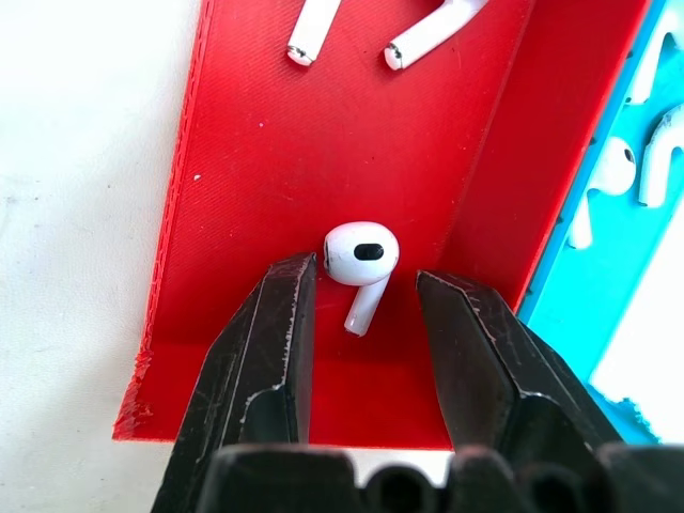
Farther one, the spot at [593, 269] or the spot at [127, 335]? The spot at [593, 269]
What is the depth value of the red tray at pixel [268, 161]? 9.3 centimetres
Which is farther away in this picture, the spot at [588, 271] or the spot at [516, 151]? The spot at [588, 271]
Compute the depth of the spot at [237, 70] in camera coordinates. 8.5 centimetres
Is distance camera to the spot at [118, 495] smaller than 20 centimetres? Yep
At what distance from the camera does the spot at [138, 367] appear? 9.0 centimetres
